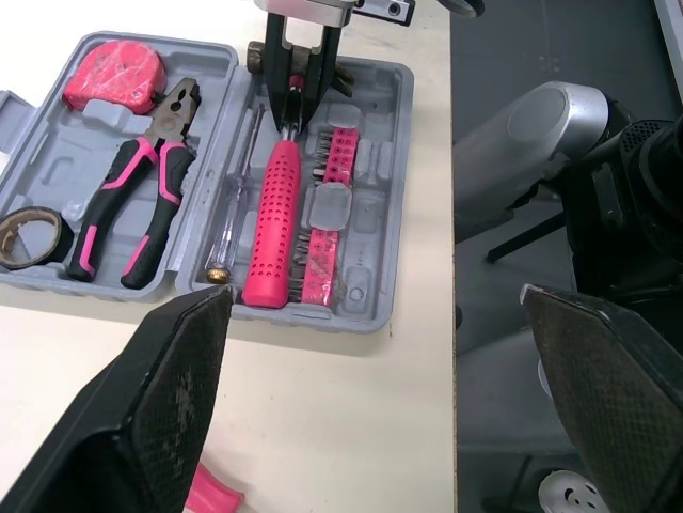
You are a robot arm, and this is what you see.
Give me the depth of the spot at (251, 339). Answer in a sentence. I'd estimate 23.8 cm.
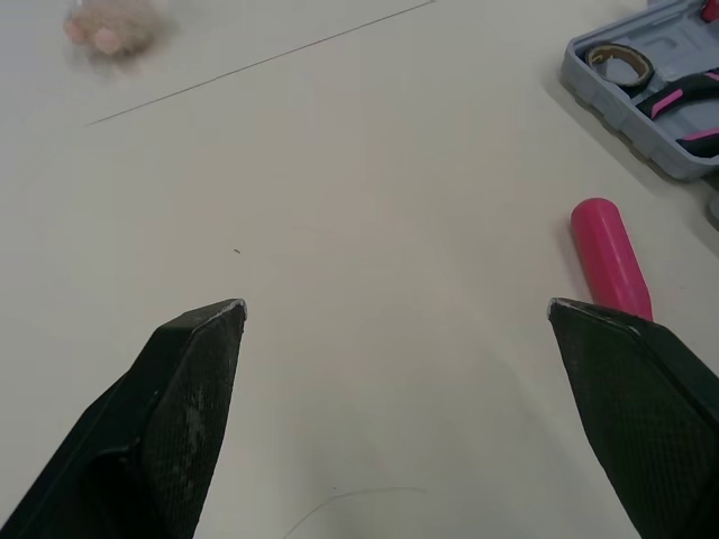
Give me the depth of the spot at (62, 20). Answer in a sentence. I'd estimate 31.8 cm.
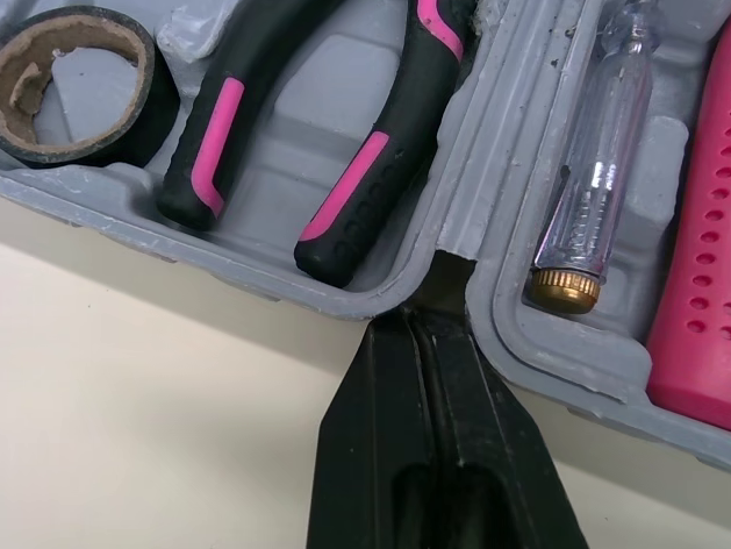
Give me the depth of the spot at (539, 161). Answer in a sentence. I'd estimate 8.5 cm.
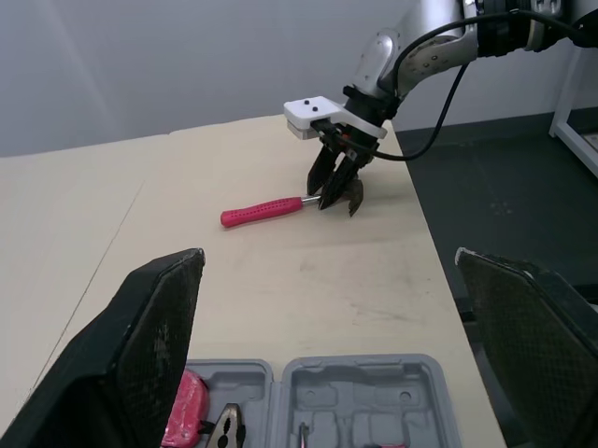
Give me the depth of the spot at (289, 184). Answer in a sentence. I'd estimate 50.2 cm.
